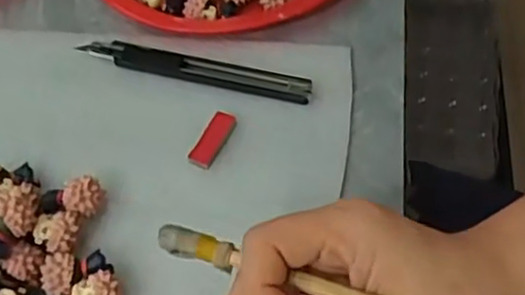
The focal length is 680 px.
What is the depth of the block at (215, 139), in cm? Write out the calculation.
Opposite edges: (230, 113), (196, 165)
Actual span across the line of sight ≈ 3.4 cm
Span in pixels = √((230 - 196)² + (165 - 113)²) = 62 px
Depth = focal length · actual span / span in pixels = 680 · 3.4 / 62 = 37.3 cm
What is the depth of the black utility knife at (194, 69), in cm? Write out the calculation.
Opposite edges: (77, 45), (312, 93)
Actual span across the line of sight ≈ 13.8 cm
Span in pixels = √((312 - 77)² + (93 - 45)²) = 240 px
Depth = focal length · actual span / span in pixels = 680 · 13.8 / 240 = 39.1 cm
